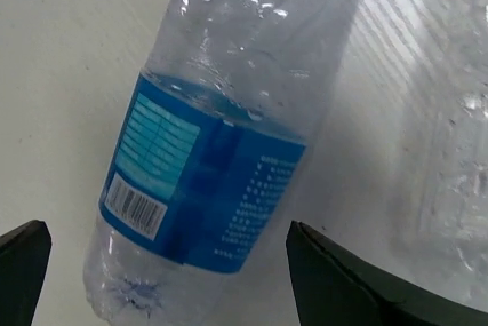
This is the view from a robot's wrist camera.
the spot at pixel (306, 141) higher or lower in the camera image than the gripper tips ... higher
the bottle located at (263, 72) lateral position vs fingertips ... right: 41 millimeters
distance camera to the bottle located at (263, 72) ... 207 millimeters
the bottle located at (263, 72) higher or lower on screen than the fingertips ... higher
